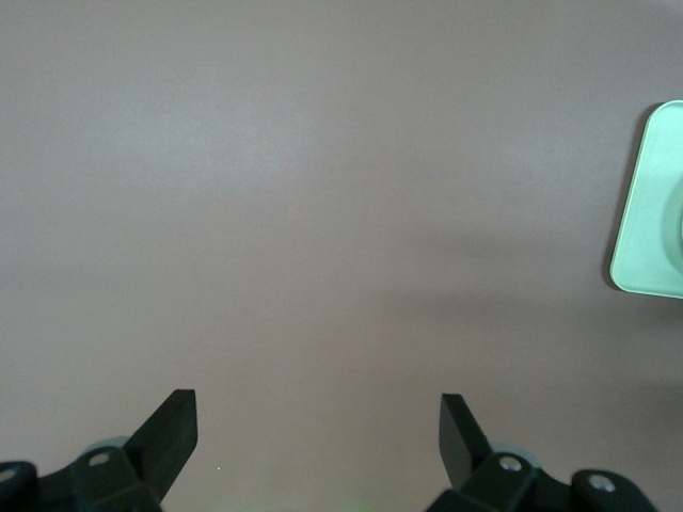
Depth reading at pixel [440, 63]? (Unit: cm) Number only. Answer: 55.6
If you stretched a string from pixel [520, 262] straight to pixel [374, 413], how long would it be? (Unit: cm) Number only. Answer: 31.9
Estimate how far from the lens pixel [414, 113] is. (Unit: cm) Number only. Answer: 56.8
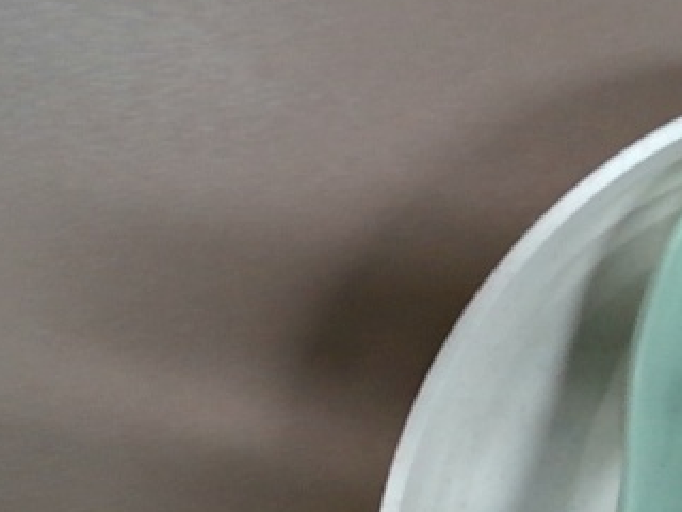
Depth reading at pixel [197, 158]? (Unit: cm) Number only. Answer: 16.4
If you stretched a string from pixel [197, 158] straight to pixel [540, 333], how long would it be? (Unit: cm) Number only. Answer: 7.5
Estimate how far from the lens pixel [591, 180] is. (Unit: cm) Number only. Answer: 14.6
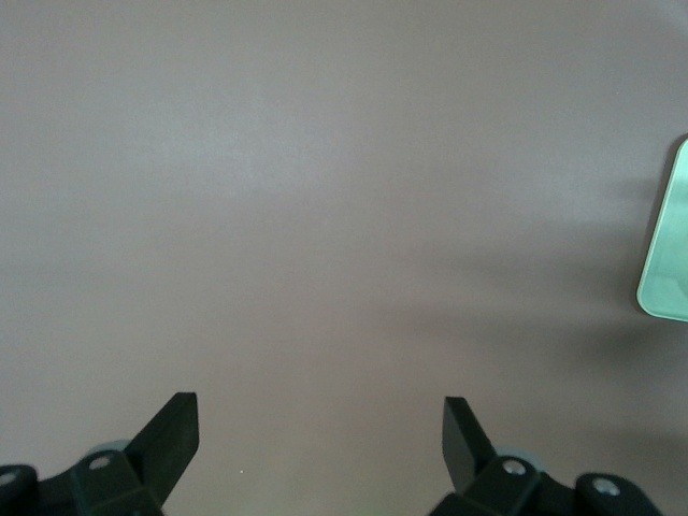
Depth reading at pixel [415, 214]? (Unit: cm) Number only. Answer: 61.2
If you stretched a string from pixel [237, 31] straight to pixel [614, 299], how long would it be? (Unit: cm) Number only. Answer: 67.5
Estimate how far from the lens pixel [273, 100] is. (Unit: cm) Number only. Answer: 59.7
